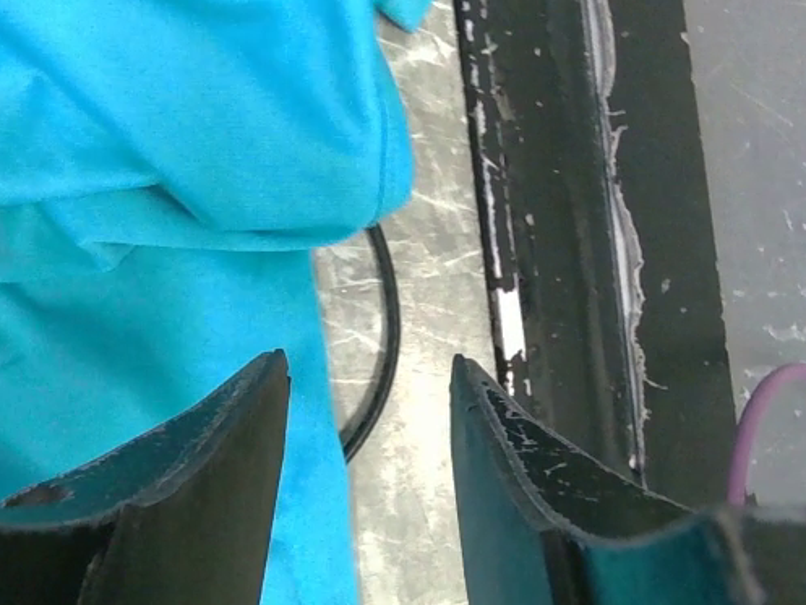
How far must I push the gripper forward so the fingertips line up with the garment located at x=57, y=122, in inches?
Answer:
4.1 in
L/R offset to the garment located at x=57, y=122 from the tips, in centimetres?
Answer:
10.5 cm to the left
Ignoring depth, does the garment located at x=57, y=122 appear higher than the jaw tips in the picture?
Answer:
yes
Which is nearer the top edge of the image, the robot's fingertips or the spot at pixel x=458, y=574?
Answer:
the robot's fingertips
